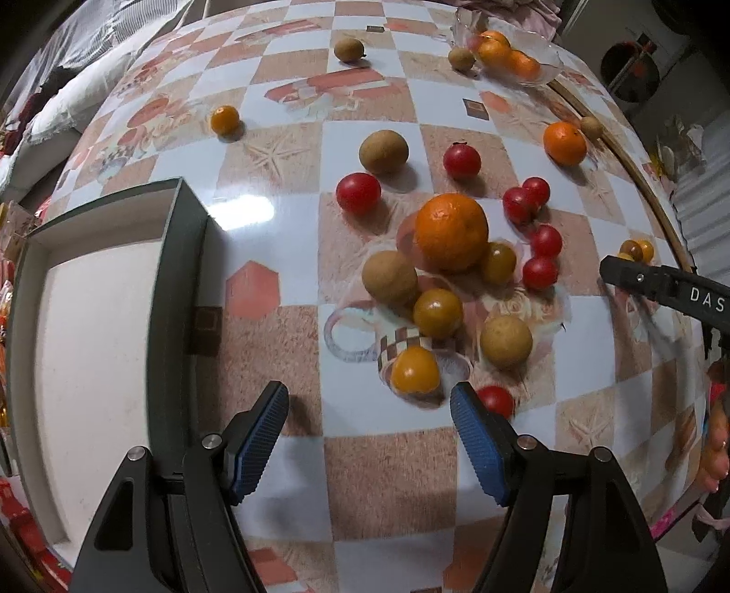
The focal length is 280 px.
Question: Estimate how far from the lens pixel (579, 284) is. [m] Tell me briefly.
Answer: Roughly 0.147 m from the viewpoint.

Question: 0.29 m: is pixel (501, 303) farther than that from the camera? Reply YES or NO.
Answer: NO.

Question: Camera distance of pixel (402, 226)? [m] Tell me briefly.
Answer: 0.145 m from the camera.

Question: Would you say pixel (549, 319) lies more than 0.09 m from where the camera is? Reply YES or NO.
Answer: YES.

Question: Please tell me the depth of pixel (565, 357) as seen from the camera. [m] Tell me briefly.
Answer: I'd say 0.137 m.

